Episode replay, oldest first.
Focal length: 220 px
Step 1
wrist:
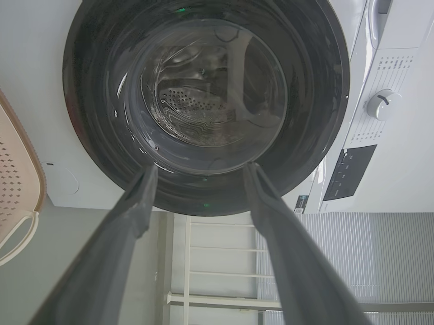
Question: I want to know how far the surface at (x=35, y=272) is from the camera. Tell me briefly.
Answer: I'd estimate 0.586 m.

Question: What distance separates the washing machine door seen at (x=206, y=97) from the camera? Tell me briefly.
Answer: 0.468 m, roughly.

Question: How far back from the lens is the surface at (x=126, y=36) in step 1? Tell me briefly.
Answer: It's roughly 0.341 m from the lens.

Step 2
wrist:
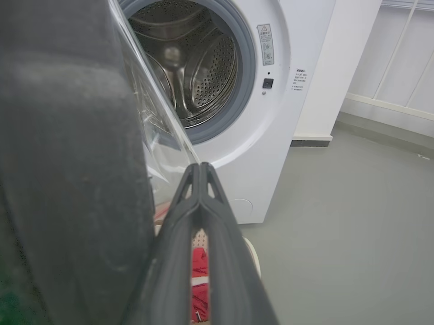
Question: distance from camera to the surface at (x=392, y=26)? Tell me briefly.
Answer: It's roughly 1.466 m from the lens.

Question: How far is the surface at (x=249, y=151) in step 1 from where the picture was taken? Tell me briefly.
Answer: Approximately 0.490 m.

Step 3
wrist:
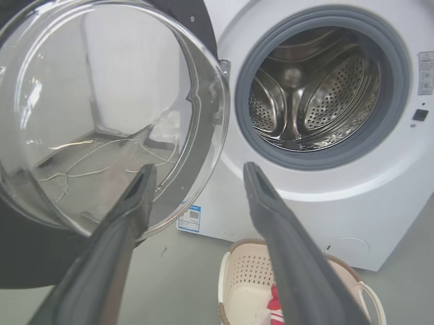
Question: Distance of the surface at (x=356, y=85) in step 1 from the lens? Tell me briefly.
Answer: The camera is 0.409 m from the surface at (x=356, y=85) in step 1.

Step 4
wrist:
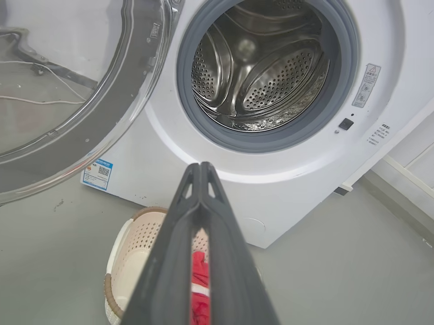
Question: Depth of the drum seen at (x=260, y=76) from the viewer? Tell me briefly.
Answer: Roughly 0.779 m.

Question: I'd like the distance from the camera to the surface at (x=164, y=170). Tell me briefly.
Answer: Roughly 0.559 m from the viewpoint.

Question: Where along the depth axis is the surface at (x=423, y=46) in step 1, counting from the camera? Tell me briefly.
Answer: Looks like 0.384 m.

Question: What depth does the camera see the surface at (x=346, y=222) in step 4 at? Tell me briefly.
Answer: The depth is 1.161 m.

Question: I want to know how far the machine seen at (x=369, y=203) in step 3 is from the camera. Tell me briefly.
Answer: 0.551 m.

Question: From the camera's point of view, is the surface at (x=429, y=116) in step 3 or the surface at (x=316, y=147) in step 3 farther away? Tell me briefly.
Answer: It would be the surface at (x=316, y=147) in step 3.

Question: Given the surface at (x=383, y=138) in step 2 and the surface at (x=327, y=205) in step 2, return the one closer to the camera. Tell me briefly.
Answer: The surface at (x=327, y=205) in step 2 is closer.

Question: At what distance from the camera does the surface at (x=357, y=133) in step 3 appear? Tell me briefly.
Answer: 0.528 m from the camera.

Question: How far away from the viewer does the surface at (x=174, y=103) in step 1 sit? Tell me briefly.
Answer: The surface at (x=174, y=103) in step 1 sits about 0.482 m away.

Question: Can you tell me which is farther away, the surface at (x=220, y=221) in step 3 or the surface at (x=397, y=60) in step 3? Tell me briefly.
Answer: My answer is the surface at (x=220, y=221) in step 3.

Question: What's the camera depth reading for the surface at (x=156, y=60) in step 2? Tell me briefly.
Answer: 0.753 m.

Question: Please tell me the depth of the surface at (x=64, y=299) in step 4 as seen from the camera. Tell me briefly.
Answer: I'd estimate 0.429 m.

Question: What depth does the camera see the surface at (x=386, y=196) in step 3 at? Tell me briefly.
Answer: Around 0.534 m.

